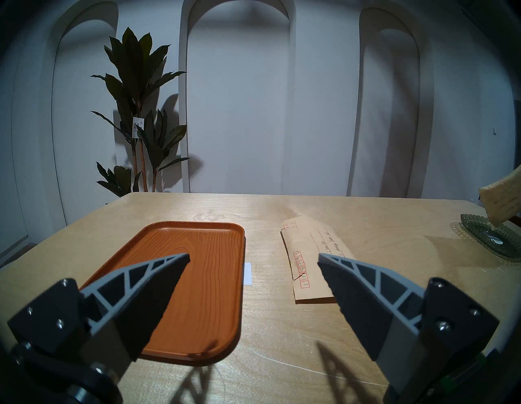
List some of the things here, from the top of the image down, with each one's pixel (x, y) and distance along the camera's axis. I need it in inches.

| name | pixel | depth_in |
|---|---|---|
| green potted plant | [136, 66] | 37.1 |
| white paper piece | [137, 122] | 43.0 |
| brown paper envelope | [304, 237] | 11.2 |
| white paper piece | [247, 279] | 9.1 |
| brown wooden tray | [200, 324] | 6.5 |

